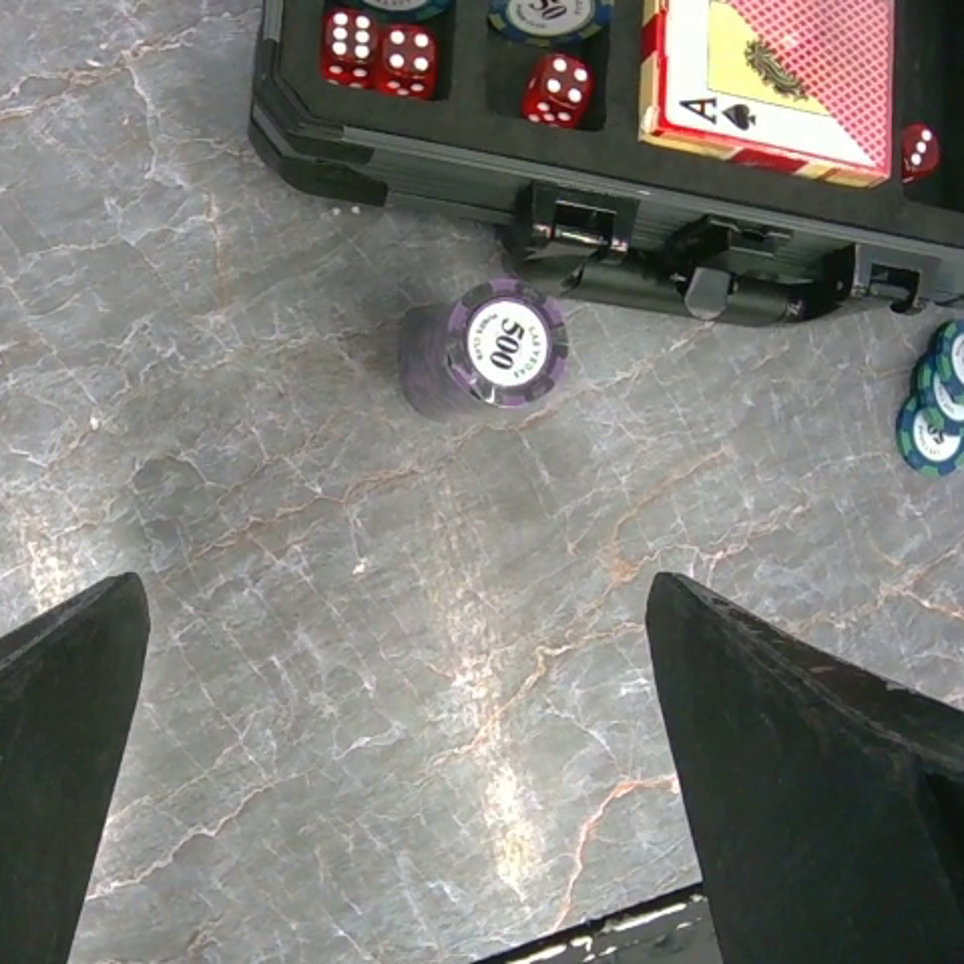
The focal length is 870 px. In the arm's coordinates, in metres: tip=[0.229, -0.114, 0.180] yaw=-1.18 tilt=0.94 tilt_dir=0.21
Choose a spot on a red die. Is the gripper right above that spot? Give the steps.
Red die: at (561, 81)
Going straight down, the gripper lands at: (289, 552)
Error right in the image ≈ 0.080 m
Error up in the image ≈ 0.152 m
Image right, in the arm's axes = (cos(yaw), sin(yaw)) = (cos(-1.18), sin(-1.18)) = (0.381, -0.925)
Image up, in the arm's axes = (-sin(yaw), cos(yaw)) = (0.925, 0.381)
Move = error right * image right + error up * image up = 0.080 * (0.381, -0.925) + 0.152 * (0.925, 0.381) = (0.171, -0.016) m
Goal = tip + move = (0.229, -0.114) + (0.171, -0.016) = (0.400, -0.130) m
Length of the move = sqrt(0.171^2 + (-0.016)^2) = 0.172 m
Lined up (within 0.02 m)? 0.172 >= 0.02, so no
